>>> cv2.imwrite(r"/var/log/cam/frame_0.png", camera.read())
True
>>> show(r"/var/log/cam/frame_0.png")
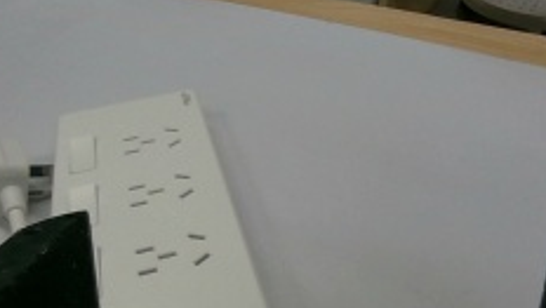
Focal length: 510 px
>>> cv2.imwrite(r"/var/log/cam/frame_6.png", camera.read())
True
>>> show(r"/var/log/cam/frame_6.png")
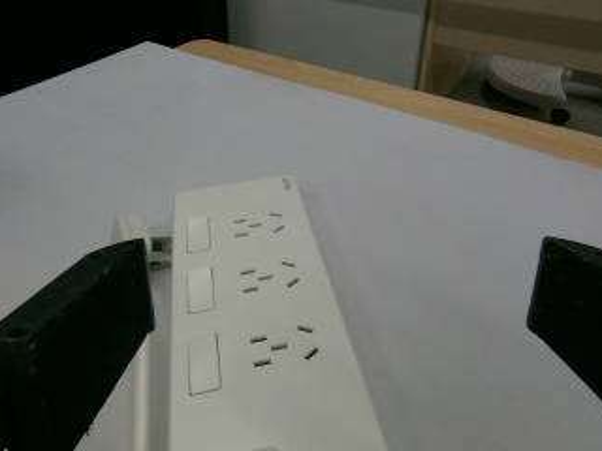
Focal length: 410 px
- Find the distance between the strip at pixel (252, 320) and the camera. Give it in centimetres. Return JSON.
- {"value_cm": 20.2}
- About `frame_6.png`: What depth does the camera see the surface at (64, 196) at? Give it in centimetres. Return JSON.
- {"value_cm": 32.4}
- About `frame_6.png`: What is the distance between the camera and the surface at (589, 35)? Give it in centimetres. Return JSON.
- {"value_cm": 109.7}
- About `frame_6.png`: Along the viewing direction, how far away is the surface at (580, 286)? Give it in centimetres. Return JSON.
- {"value_cm": 8.0}
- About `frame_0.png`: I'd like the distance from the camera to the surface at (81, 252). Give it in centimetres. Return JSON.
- {"value_cm": 8.9}
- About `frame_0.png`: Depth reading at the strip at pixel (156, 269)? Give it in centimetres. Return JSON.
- {"value_cm": 21.0}
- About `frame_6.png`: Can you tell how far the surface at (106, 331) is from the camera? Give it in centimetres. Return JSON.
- {"value_cm": 7.6}
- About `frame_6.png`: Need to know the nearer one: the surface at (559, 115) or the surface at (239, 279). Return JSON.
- {"value": "surface at (239, 279)"}
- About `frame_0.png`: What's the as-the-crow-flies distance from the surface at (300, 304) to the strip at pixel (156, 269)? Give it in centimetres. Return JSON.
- {"value_cm": 6.4}
